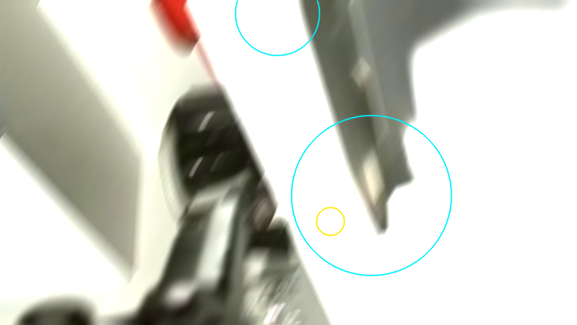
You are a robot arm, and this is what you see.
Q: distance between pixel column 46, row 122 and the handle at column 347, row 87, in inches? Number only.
41.7
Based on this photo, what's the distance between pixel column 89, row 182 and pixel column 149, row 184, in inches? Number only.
10.4
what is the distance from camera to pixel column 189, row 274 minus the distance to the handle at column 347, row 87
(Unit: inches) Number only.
-3.5
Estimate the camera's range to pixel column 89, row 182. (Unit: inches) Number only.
51.5
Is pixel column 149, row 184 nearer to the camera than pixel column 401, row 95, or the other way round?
pixel column 401, row 95
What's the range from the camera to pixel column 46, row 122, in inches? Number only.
46.6
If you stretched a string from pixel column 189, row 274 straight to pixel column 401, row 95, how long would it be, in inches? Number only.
5.4
